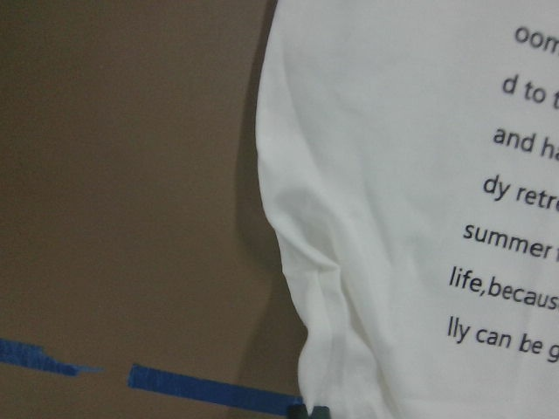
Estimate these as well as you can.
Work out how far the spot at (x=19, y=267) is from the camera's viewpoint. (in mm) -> 173 mm
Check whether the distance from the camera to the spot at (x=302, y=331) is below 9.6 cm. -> no
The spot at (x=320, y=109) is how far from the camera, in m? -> 0.182 m
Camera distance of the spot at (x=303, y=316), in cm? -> 17.6 cm
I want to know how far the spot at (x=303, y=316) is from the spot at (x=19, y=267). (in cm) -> 12.3 cm
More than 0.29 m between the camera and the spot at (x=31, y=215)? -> no
